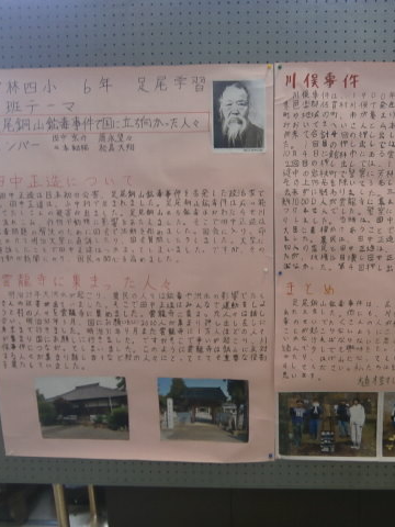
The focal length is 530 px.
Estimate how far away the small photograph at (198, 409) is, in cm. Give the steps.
Endpoints: (159, 409), (248, 409)
Real span ≈ 25.3 cm
Apparent span = 248 − 159 = 89 px
Distance from the camera = focal length × real span / apparent span = 530 × 25.3 / 89 = 150.7 cm
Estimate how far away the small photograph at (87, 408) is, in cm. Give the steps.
Endpoints: (37, 408), (128, 408)
Real span ≈ 25.8 cm
Apparent span = 128 − 37 = 91 px
Distance from the camera = focal length × real span / apparent span = 530 × 25.8 / 91 = 150.3 cm
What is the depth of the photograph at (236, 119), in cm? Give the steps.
Endpoints: (237, 80), (237, 149)
Real span ≈ 18.2 cm
Apparent span = 149 − 80 = 69 px
Distance from the camera = focal length × real span / apparent span = 530 × 18.2 / 69 = 139.8 cm
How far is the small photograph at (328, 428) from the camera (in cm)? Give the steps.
Endpoints: (278, 423), (377, 423)
Real span ≈ 27.8 cm
Apparent span = 377 − 278 = 99 px
Distance from the camera = focal length × real span / apparent span = 530 × 27.8 / 99 = 148.8 cm
